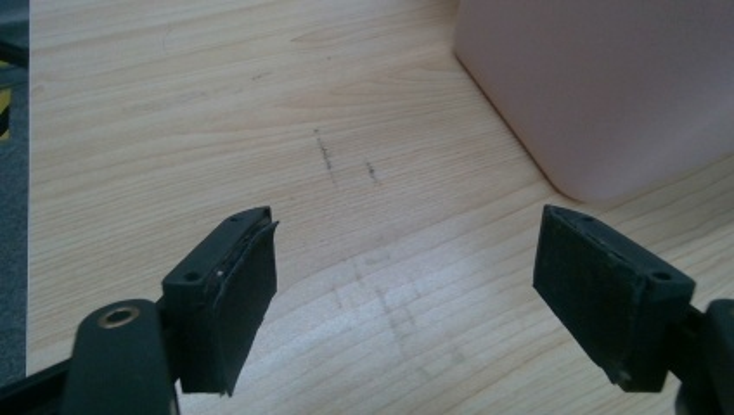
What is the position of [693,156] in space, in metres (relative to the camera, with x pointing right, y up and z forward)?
(0.159, 0.025, 0.182)

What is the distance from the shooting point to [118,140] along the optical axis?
0.694ft

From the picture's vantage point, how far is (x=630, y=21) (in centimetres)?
14.0

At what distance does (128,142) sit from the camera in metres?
0.211

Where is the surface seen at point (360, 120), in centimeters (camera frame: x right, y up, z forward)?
(-0.4, 5.2, 22.3)

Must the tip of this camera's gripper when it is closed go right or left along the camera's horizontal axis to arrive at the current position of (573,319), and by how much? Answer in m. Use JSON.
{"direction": "right", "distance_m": 0.038}

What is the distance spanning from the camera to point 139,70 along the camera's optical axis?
0.238m

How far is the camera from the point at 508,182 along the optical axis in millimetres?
205

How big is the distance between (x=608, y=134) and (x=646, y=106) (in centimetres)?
1.9

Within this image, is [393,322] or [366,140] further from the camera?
[366,140]

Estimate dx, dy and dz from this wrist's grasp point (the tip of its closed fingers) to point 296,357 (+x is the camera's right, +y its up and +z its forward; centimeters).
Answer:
(-4.0, -5.6, 4.7)

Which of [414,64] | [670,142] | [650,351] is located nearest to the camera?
[650,351]

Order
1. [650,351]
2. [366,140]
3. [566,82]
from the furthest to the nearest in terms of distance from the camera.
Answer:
[366,140] > [566,82] > [650,351]

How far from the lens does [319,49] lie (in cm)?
25.1

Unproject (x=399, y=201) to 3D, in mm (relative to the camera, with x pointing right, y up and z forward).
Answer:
(17, 3, 197)

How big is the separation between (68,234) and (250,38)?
0.162 metres

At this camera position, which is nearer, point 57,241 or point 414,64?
point 57,241

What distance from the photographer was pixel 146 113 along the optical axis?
22.1 cm

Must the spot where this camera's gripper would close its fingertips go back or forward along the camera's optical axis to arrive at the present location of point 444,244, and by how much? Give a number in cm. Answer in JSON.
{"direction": "forward", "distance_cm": 7.3}

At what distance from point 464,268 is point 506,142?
8.4 cm

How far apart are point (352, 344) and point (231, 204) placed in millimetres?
94

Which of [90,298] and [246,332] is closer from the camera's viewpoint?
[246,332]

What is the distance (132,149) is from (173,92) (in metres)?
0.045

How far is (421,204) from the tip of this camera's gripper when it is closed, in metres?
0.086

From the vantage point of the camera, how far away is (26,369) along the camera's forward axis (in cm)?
15.5

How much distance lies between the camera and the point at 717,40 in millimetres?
120

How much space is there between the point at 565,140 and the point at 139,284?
21.6 centimetres
